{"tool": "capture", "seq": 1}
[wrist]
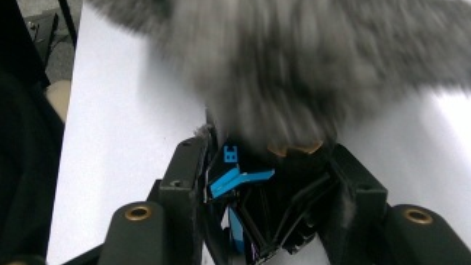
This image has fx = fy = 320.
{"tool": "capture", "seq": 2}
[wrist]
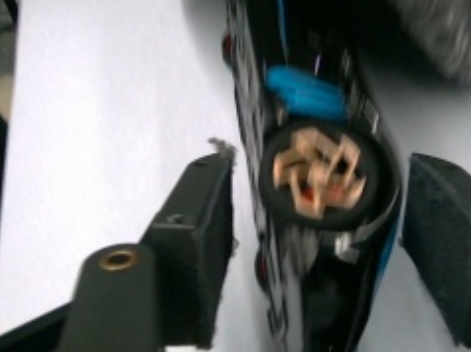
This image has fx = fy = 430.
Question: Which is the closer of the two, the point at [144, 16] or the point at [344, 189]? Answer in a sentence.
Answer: Between the point at [144, 16] and the point at [344, 189], the one more in the foreground is the point at [344, 189].

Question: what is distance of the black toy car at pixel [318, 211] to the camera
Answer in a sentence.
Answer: The range from the camera to the black toy car at pixel [318, 211] is 6.3 cm.

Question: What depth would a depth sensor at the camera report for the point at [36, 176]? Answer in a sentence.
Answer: In this image, the depth of the point at [36, 176] is roughly 16.8 cm.

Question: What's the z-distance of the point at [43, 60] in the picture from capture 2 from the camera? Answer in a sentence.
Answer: Relative to the camera, the point at [43, 60] in the picture from capture 2 sits at a depth of 19.8 cm.

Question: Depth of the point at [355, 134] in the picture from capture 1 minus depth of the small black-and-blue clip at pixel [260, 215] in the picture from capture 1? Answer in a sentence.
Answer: The range offset of the point at [355, 134] in the picture from capture 1 beyond the small black-and-blue clip at pixel [260, 215] in the picture from capture 1 is 6.6 cm.

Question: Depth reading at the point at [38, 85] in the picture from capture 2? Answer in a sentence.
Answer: The camera's distance to the point at [38, 85] in the picture from capture 2 comes out to 19.1 cm.

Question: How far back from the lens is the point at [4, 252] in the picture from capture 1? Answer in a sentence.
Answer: The camera is separated from the point at [4, 252] in the picture from capture 1 by 18.8 cm.

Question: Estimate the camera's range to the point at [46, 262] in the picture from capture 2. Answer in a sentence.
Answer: The z-distance from the camera to the point at [46, 262] in the picture from capture 2 is 15.0 cm.

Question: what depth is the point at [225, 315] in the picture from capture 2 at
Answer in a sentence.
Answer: The point at [225, 315] in the picture from capture 2 appears at a camera distance of 13.3 cm.

